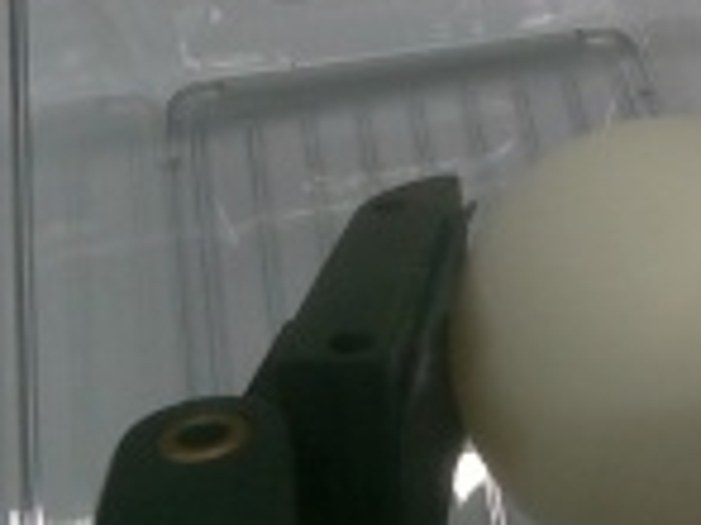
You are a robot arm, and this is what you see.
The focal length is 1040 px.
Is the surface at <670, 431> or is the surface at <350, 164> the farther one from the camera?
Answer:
the surface at <350, 164>
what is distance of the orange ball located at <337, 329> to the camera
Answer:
not in view
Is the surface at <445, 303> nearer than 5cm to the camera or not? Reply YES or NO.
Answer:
NO
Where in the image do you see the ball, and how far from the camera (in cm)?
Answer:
<674, 341>, 8cm
